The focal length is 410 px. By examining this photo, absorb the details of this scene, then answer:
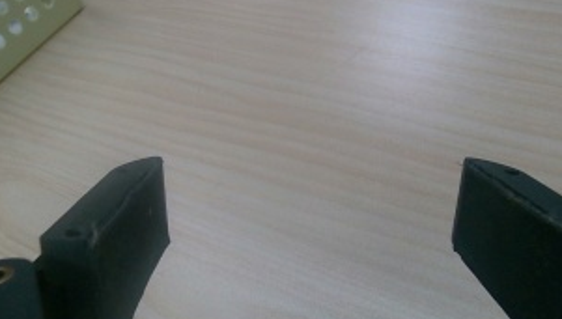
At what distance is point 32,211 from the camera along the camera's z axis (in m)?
0.200

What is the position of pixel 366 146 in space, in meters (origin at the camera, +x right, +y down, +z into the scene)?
(0.042, -0.006, 0.200)

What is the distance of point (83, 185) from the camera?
206 millimetres

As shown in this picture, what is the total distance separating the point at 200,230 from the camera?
7.23 inches

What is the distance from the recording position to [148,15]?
0.954 ft

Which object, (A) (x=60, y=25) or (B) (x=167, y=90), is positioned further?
(A) (x=60, y=25)

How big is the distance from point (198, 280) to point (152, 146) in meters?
0.082

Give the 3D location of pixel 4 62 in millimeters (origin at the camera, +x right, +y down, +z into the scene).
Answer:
(-181, -64, 259)

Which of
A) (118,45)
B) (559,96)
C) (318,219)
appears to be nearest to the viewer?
(318,219)

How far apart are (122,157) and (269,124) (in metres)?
0.080

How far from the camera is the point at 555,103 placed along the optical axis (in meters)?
0.203

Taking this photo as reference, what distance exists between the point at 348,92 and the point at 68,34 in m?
0.209

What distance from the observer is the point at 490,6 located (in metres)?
0.253

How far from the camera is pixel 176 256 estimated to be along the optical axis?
178mm

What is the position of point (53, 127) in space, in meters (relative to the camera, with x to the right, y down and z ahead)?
(-0.133, -0.019, 0.233)

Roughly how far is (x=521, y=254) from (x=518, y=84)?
16.6 centimetres

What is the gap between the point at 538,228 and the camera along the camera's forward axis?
0.073 m

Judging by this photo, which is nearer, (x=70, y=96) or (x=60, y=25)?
(x=70, y=96)

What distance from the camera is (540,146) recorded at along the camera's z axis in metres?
0.189

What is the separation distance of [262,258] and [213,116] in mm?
88

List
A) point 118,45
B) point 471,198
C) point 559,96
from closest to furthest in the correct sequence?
point 471,198, point 559,96, point 118,45

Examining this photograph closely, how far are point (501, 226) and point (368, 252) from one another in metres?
0.090

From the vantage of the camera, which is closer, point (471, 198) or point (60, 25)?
point (471, 198)
